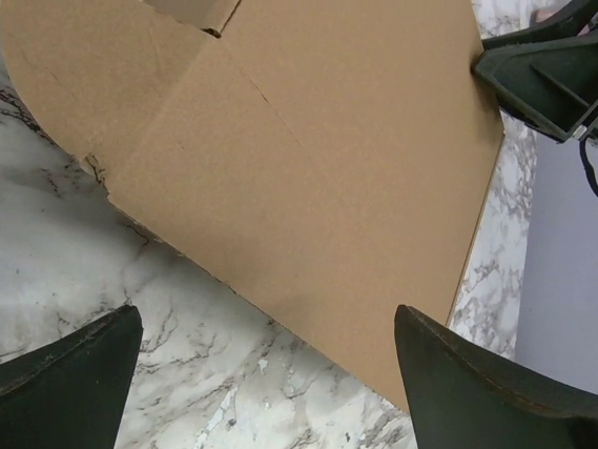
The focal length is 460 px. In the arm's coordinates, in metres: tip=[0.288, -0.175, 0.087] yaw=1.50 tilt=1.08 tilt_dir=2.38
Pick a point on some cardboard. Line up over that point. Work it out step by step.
Cardboard: at (282, 126)
Going straight down, the gripper lands at: (137, 288)
Error right in the image ≈ 0.020 m
Error up in the image ≈ 0.064 m
Image right, in the arm's axes = (cos(yaw), sin(yaw)) = (cos(1.50), sin(1.50)) = (0.071, 0.997)
Image up, in the arm's axes = (-sin(yaw), cos(yaw)) = (-0.997, 0.071)
Move = error right × image right + error up × image up = 0.020 × (0.071, 0.997) + 0.064 × (-0.997, 0.071) = (-0.062, 0.024) m
Goal = tip + move = (0.288, -0.175) + (-0.062, 0.024) = (0.226, -0.151) m
Length of the move = √((-0.062)² + 0.024²) = 0.066 m
Lined up already (within 0.02 m)? 0.066 ≥ 0.02, so no
